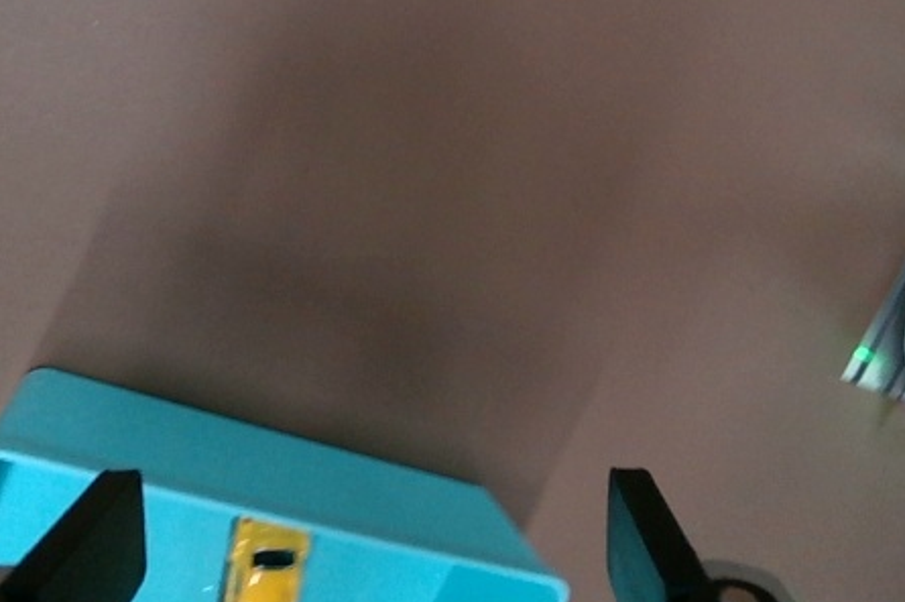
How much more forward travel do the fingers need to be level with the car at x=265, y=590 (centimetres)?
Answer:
27.6 centimetres
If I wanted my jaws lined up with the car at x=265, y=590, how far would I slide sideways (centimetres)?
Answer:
Left: 8.5 centimetres
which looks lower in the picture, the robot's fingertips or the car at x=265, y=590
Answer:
The car at x=265, y=590
